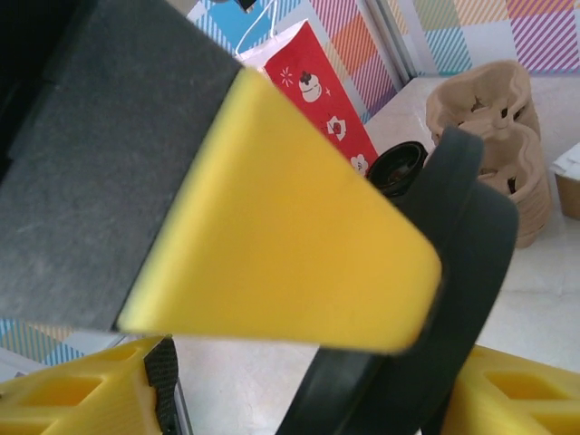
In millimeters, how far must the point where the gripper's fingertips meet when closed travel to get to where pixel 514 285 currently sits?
343

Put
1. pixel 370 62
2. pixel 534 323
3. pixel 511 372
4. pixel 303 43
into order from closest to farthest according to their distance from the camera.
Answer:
pixel 511 372 < pixel 534 323 < pixel 303 43 < pixel 370 62

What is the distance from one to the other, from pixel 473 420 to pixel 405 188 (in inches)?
17.02

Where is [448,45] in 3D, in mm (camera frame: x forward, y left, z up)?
(663, -305, 325)

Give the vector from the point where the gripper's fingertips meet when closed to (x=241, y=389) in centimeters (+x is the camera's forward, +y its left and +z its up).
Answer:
(36.3, 5.8, -18.4)

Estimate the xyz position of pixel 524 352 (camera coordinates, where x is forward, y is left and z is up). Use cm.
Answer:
(30.7, -20.8, -11.7)

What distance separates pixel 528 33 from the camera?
0.530 meters

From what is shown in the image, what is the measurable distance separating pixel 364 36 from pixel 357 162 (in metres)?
0.365

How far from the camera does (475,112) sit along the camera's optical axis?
0.446 metres

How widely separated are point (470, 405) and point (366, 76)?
0.803 metres

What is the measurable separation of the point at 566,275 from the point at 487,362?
340 millimetres

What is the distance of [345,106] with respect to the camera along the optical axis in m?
0.516

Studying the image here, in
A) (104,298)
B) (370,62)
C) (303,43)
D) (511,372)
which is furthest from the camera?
(370,62)

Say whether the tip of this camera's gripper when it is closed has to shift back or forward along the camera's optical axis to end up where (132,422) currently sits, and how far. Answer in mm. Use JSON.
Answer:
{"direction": "back", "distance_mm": 25}

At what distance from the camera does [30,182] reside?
0.040 metres

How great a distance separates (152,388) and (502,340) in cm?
34.4

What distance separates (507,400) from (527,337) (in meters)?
0.320

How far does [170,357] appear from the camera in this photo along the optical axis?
0.088 meters

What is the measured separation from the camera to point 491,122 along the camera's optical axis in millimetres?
369

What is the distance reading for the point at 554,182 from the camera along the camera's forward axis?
0.390 meters

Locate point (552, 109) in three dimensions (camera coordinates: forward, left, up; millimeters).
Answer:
(476, -360, 148)

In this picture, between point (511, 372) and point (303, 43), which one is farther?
point (303, 43)

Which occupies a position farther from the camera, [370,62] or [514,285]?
[370,62]

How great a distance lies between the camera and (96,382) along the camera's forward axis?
0.069 m

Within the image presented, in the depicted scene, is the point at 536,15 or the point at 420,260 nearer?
the point at 420,260

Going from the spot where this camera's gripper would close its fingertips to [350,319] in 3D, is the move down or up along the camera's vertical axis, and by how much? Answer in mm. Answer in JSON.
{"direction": "up", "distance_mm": 21}

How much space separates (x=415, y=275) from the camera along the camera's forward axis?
52 mm
